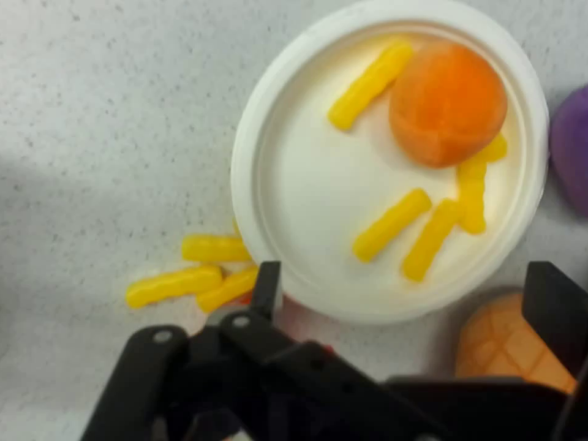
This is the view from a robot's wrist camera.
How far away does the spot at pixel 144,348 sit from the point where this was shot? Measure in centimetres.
It's roughly 10.5 centimetres from the lens.
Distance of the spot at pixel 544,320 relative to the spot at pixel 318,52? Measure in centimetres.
I get 14.7 centimetres.
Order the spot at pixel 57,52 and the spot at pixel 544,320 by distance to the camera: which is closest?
The spot at pixel 544,320 is closer to the camera.
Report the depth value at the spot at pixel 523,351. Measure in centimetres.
The spot at pixel 523,351 sits about 23.7 centimetres away.
